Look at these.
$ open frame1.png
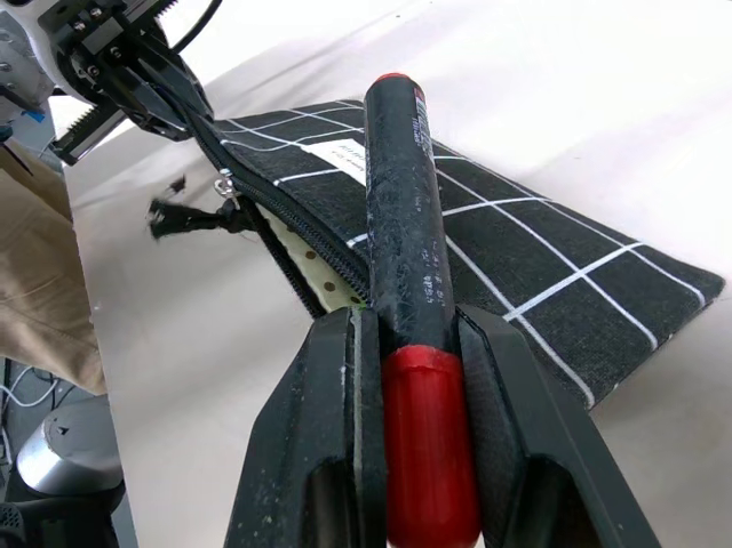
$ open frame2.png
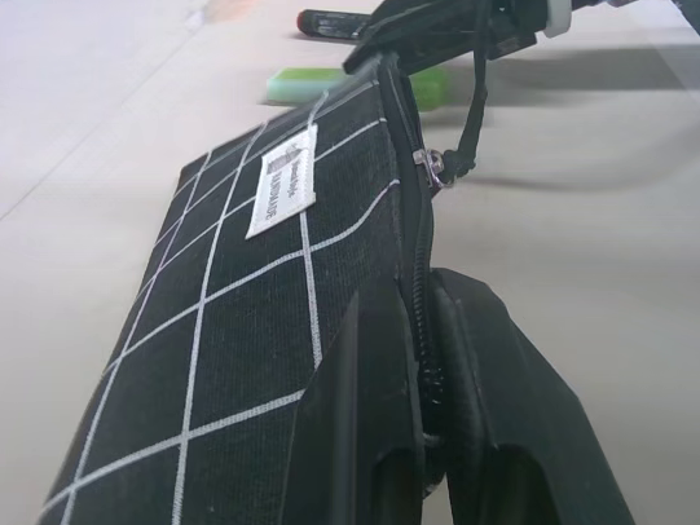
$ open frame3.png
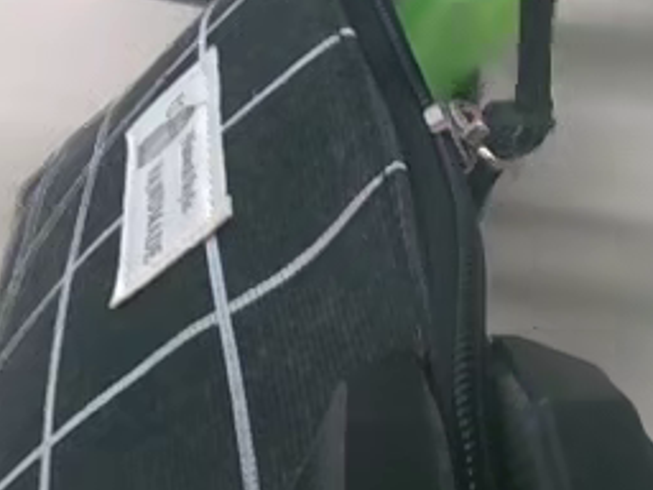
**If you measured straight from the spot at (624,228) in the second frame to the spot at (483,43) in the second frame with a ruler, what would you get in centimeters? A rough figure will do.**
Somewhere around 10 cm.

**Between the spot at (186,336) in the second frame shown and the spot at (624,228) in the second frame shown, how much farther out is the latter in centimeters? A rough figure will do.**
7 cm farther.

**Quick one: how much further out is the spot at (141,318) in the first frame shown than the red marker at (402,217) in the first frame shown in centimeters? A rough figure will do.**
About 16 cm further away.

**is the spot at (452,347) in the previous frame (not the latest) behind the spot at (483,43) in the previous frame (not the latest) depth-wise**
No.

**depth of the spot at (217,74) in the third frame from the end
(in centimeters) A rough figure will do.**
About 40 cm.

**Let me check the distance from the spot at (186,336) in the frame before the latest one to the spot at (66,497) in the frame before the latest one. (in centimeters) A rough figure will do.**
Roughly 5 cm in a straight line.

